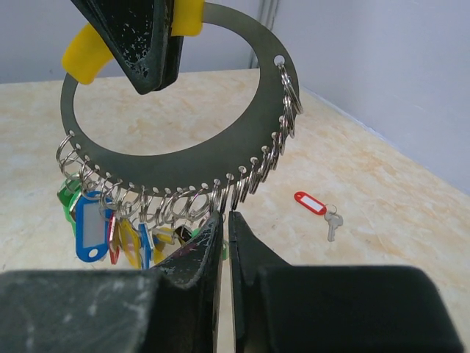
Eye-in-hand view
Q1. Would a person carrying the yellow tag seen at (129, 237) over to the red-tagged key seen at (302, 198) have to move it toward the right or the left side of the photo?
A1. right

Q2. So if the arm pushes the gripper 2 centimetres forward, do the fingertips end up past the yellow tag seen at (129, 237) or not?
A2. yes

Q3. Destination is the red-tagged key seen at (302, 198). Moving the yellow tag seen at (129, 237) there: closer to the camera or farther from the camera?
A3. farther

